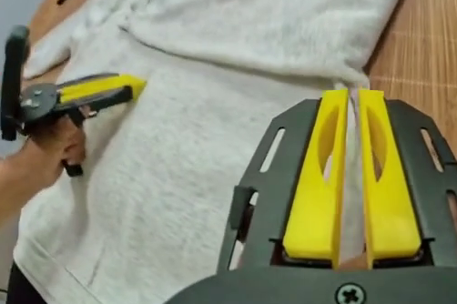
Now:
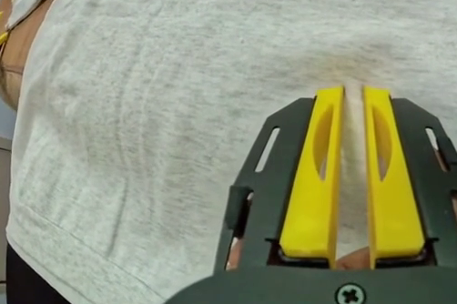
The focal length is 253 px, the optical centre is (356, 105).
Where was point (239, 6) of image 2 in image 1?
[171, 117]
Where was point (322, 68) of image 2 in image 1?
[213, 179]
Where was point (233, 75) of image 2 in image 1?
[160, 173]
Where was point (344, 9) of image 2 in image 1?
[236, 129]
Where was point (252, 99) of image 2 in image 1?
[169, 194]
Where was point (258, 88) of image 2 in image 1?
[173, 187]
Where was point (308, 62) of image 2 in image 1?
[204, 172]
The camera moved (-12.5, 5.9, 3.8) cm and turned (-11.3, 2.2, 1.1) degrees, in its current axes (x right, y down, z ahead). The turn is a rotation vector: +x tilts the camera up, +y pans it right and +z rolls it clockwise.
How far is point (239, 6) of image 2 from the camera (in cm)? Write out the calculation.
In image 1: (171, 117)
Lens distortion: too large to triangulate
Depth ≈ 20.6 cm
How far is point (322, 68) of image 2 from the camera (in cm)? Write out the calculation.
In image 1: (213, 179)
Lens distortion: too large to triangulate
Depth ≈ 18.8 cm
